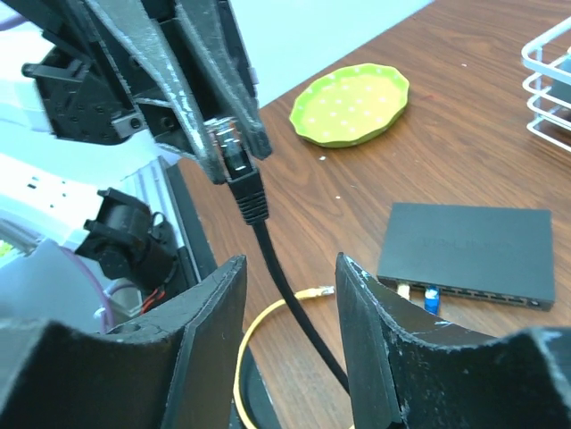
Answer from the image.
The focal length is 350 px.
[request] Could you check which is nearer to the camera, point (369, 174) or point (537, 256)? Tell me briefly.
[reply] Pretty sure it's point (537, 256).
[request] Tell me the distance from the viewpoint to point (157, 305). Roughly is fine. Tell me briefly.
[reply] 19 in.
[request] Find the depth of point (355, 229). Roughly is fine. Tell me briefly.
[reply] Point (355, 229) sits about 18 in away.
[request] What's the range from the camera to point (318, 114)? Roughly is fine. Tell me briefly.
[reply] I'd say 24 in.
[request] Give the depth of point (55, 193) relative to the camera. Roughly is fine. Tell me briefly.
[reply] I'd estimate 15 in.
